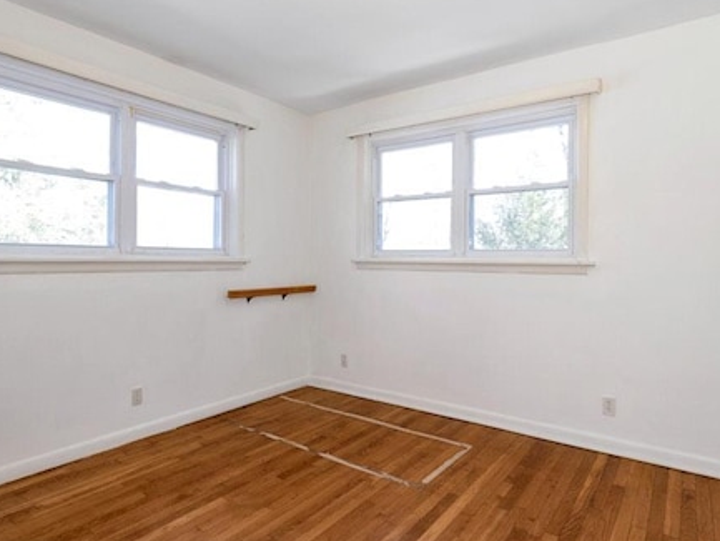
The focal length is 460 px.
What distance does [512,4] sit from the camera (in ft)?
8.26

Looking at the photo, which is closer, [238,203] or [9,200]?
[9,200]

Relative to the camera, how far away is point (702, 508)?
227 cm

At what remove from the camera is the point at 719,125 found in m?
2.61

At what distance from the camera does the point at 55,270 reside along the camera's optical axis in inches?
103

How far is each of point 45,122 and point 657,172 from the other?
359 centimetres

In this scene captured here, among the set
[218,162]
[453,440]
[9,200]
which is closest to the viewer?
[9,200]

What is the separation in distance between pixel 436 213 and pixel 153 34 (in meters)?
2.32

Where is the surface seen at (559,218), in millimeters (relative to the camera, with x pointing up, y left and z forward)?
(346, -1347, 3176)

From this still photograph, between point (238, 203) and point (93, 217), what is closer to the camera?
point (93, 217)

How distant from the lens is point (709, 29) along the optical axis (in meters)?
2.65

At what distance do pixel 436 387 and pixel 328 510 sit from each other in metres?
1.63

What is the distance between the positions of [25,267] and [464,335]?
285 centimetres

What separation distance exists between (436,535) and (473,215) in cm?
227

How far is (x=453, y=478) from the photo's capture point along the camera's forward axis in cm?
255

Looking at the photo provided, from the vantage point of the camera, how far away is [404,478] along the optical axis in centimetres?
254

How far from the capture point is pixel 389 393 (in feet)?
12.7

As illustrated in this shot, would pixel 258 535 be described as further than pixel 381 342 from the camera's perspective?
No

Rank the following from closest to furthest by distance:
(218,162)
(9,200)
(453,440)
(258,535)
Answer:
(258,535) → (9,200) → (453,440) → (218,162)

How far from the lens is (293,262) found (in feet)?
14.0

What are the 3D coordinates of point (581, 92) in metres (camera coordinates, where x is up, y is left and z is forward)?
(1.11, -1.38, 2.94)

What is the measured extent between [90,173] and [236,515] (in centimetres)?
217

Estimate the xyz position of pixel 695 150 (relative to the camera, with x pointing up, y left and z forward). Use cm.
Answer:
(67, -189, 267)
